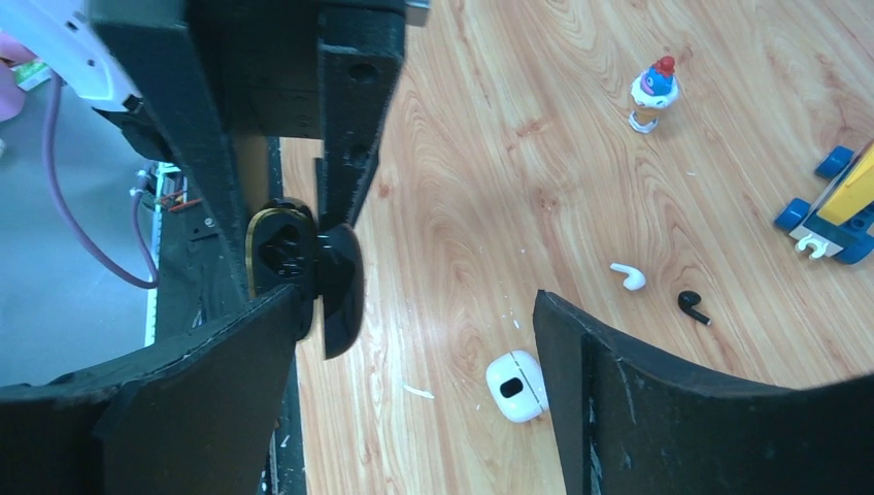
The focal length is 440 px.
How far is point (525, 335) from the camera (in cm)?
39.1
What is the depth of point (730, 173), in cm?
40.9
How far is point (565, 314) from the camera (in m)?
0.12
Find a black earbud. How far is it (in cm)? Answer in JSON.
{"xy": [686, 299], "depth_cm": 36.6}
